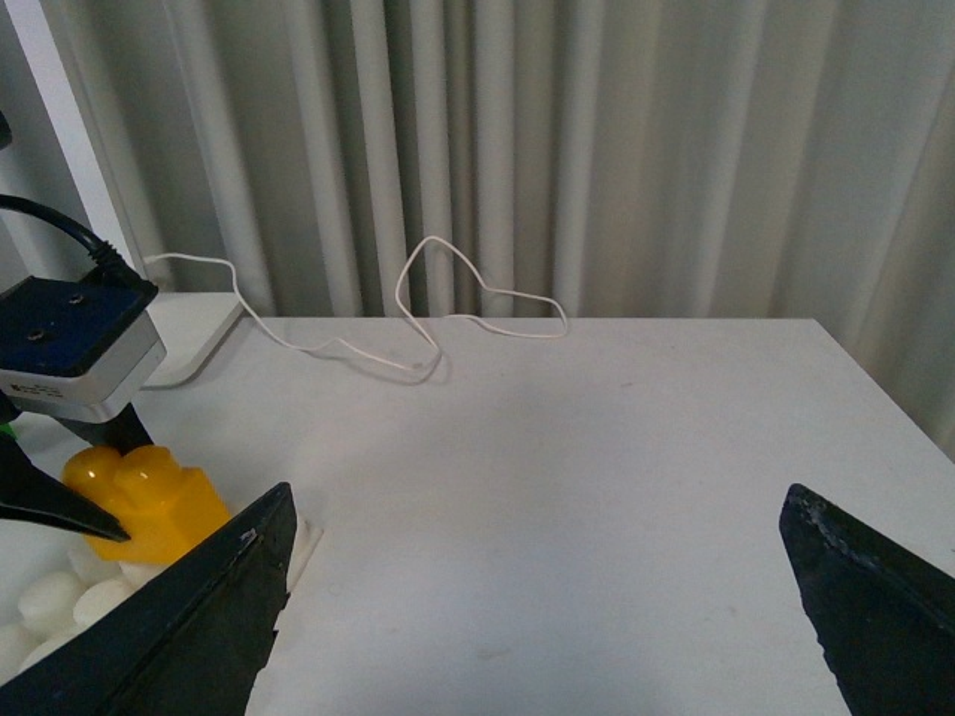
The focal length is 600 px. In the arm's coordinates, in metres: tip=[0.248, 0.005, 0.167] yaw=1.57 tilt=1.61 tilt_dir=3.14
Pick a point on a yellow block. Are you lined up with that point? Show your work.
Yellow block: at (164, 503)
Spot straight below the gripper: below the picture
Error right in the picture ≈ -0.156 m
Error up in the picture ≈ 0.133 m
Picture right, in the arm's axes = (cos(yaw), sin(yaw)) = (cos(1.57), sin(1.57)) = (0.001, 1.000)
Picture up, in the arm's axes = (-sin(yaw), cos(yaw)) = (-1.000, 0.001)
Move = error right × picture right + error up × picture up = -0.156 × (0.001, 1.000) + 0.133 × (-1.000, 0.001) = (-0.133, -0.156) m
Goal = tip + move = (0.248, 0.005) + (-0.133, -0.156) = (0.115, -0.151) m
Length of the move = √((-0.133)² + (-0.156)²) = 0.205 m
Lined up (within 0.02 m)? 0.205 ≥ 0.02, so no
